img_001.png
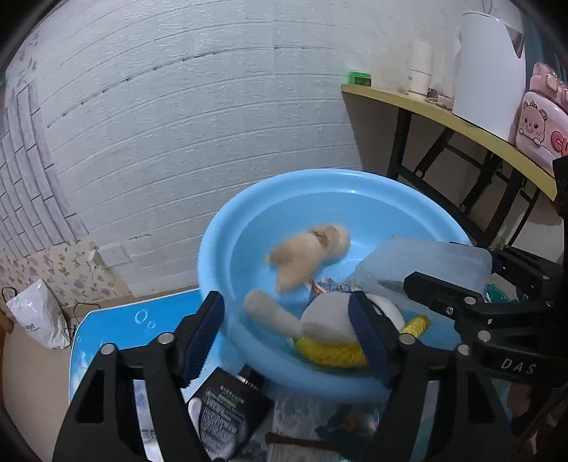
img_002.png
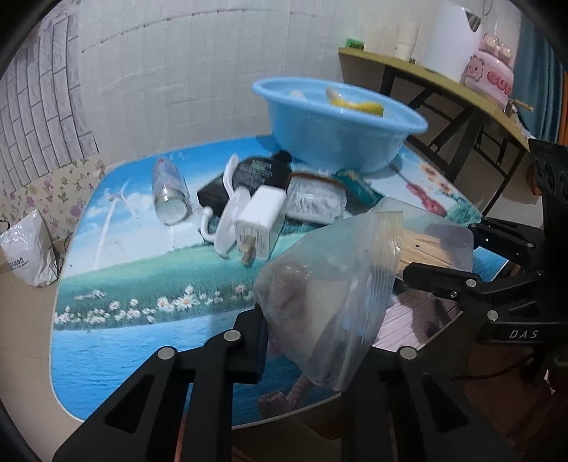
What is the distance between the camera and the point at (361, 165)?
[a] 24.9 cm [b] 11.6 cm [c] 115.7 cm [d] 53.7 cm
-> [a] 24.9 cm
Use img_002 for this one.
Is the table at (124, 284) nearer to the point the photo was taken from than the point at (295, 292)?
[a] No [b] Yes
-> [a] No
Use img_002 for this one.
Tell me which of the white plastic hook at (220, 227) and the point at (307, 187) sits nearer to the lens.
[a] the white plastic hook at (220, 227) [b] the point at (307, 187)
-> [a] the white plastic hook at (220, 227)
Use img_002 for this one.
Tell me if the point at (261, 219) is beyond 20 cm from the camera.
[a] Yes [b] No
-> [b] No
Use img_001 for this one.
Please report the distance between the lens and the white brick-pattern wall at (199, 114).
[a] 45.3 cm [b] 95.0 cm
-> [a] 45.3 cm
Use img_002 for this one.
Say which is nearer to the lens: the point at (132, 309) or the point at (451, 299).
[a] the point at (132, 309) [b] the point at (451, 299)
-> [b] the point at (451, 299)
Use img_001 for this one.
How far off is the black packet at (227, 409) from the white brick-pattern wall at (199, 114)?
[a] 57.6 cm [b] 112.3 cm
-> [a] 57.6 cm
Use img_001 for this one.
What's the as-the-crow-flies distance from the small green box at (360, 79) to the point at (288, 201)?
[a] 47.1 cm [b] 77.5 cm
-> [a] 47.1 cm
